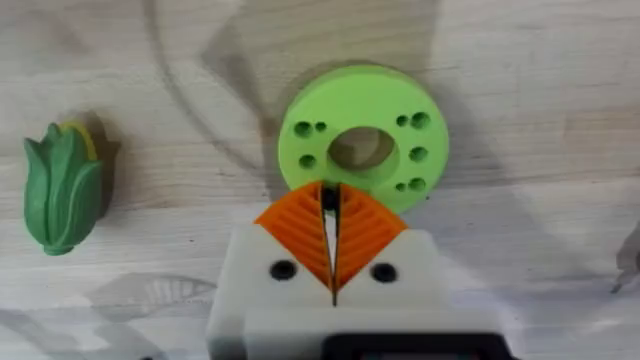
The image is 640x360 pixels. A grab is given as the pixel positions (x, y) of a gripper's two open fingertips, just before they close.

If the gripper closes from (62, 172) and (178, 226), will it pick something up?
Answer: No

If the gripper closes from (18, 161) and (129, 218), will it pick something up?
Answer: Yes

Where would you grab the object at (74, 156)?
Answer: [[26, 166], [126, 198]]

